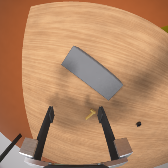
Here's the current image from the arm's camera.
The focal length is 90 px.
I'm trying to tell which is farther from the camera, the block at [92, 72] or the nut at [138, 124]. nut
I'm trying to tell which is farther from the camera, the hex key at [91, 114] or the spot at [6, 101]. spot at [6, 101]
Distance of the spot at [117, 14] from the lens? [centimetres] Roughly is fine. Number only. 15
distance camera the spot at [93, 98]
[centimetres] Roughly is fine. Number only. 23
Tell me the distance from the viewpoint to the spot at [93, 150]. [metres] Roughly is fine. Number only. 0.32
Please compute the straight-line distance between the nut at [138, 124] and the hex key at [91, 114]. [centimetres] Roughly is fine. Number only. 17
